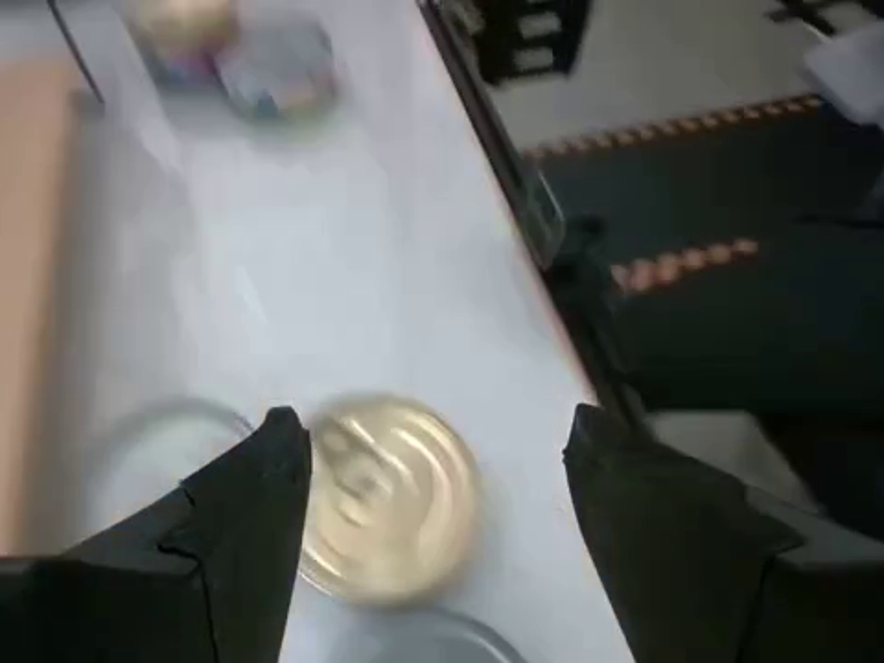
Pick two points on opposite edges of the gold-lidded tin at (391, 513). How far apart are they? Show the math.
Real size ≈ 8.5 cm
Edges: (386, 605), (399, 399)
Size in the image = √((399 − 386)² + (605 − 399)²) = 206 px
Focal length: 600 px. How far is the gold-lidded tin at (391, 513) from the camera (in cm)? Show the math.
Distance = focal length × real size ÷ size in the image = 600 × 8.5 ÷ 206 = 24.8 cm
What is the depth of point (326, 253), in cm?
38.8
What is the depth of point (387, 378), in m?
0.332
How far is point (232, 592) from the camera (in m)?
0.067
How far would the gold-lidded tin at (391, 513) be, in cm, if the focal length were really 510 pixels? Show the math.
Distance = focal length × real size ÷ size in the image = 510 × 8.5 ÷ 206 = 21.0 cm
